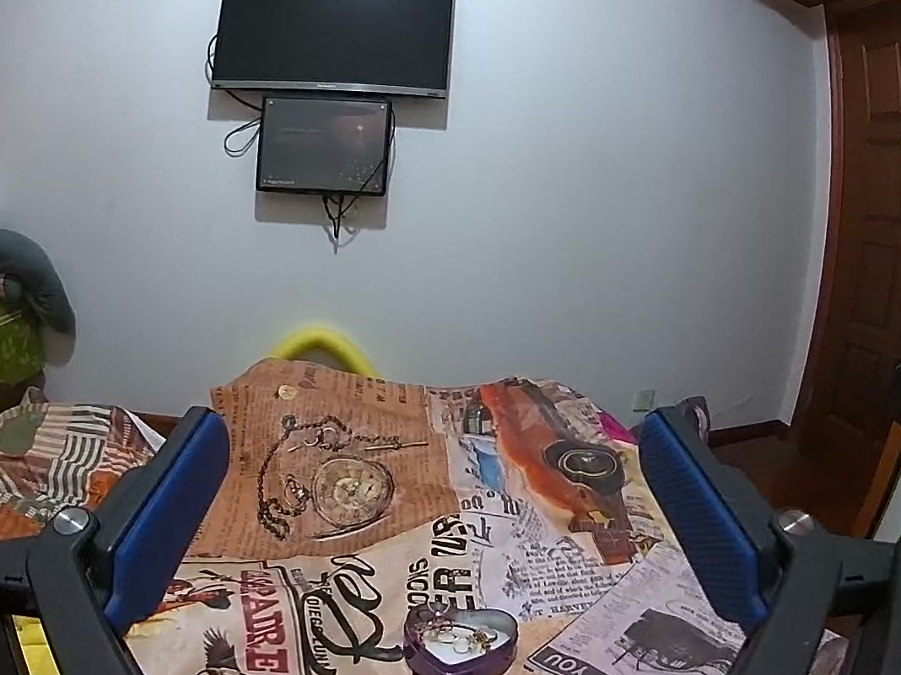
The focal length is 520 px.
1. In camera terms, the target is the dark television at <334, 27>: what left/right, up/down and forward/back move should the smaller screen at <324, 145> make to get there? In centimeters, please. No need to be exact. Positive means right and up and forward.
(2, 37, -5)
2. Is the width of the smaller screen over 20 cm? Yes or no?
Yes
